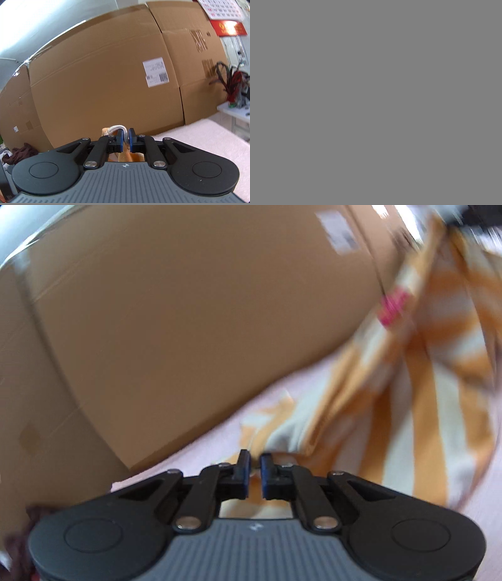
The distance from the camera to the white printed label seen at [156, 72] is 0.388 m.
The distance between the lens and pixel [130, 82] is 0.401 m.
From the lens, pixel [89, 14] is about 1.123 m away.
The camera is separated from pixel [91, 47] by 0.393 m.
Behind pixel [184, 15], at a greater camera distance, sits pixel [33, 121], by 0.174 m.
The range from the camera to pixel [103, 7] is 1.062 m.
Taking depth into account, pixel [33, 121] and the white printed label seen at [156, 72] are 0.702 m apart.
